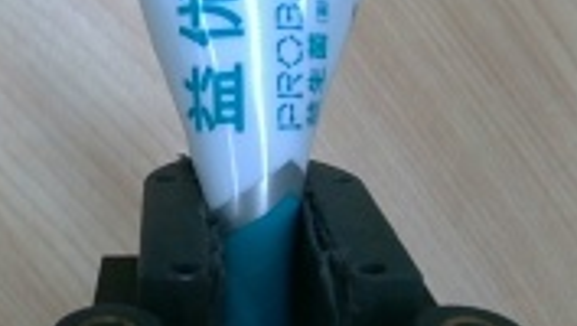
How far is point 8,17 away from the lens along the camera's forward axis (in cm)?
20.1

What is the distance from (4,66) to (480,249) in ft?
0.503

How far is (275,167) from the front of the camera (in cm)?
8.8

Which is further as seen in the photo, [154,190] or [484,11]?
[484,11]

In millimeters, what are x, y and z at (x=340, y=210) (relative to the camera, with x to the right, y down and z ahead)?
(6, 6, 91)

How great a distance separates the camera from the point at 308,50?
0.281ft

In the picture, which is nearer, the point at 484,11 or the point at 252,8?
the point at 252,8

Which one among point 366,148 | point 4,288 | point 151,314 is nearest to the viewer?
point 151,314

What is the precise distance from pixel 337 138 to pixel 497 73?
0.186ft

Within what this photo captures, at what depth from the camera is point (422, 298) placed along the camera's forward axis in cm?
7.8

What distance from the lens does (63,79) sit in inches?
7.96

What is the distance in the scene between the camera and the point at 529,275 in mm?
229

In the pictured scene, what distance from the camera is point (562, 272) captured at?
0.232 m

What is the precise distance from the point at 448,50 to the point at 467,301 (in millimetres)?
78

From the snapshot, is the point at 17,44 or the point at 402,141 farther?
the point at 402,141

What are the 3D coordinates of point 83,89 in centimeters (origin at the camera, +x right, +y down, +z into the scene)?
(-6.1, -2.2, 20.3)

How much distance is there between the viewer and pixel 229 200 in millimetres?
88

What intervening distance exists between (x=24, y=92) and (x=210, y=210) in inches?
5.14

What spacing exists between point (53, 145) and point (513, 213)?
0.141 metres

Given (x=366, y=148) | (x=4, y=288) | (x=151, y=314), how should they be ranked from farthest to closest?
(x=366, y=148) > (x=4, y=288) > (x=151, y=314)

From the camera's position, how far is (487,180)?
9.05 inches

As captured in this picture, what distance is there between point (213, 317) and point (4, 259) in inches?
5.26

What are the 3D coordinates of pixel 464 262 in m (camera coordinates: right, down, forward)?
(0.052, 0.030, 0.224)
